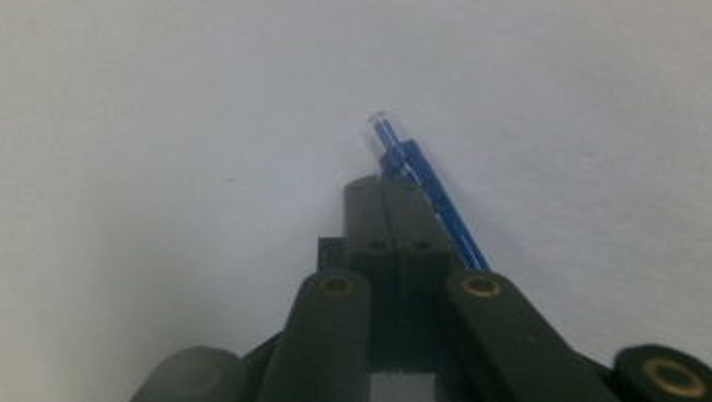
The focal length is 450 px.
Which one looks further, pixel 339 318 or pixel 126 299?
pixel 126 299

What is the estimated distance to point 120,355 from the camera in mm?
109

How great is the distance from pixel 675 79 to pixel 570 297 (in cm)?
6.8

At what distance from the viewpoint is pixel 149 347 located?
0.109 meters

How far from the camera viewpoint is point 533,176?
11.7cm

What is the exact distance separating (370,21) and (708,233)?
10.4 cm

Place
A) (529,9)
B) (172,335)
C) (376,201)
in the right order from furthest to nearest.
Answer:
(529,9) > (172,335) > (376,201)

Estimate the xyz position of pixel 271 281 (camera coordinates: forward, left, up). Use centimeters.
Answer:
(11.3, 2.1, -2.0)

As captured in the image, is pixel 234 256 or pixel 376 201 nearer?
pixel 376 201

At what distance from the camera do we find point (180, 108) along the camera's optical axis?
0.128 meters

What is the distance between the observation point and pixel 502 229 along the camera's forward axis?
0.113 m

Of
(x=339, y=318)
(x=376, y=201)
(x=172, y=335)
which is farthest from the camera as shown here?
(x=172, y=335)

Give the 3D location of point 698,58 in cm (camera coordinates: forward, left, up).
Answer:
(12.5, -9.4, 3.9)

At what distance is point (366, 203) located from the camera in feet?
0.291

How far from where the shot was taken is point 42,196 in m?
0.123

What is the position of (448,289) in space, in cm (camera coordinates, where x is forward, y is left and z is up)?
(6.9, -1.4, -1.3)

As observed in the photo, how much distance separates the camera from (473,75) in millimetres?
127

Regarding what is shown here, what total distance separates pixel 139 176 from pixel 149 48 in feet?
0.140

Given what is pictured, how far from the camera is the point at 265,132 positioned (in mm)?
125

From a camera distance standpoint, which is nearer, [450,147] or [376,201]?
[376,201]

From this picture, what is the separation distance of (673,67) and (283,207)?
0.371ft

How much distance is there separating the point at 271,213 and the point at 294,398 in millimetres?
73

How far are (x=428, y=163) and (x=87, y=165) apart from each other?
0.096m
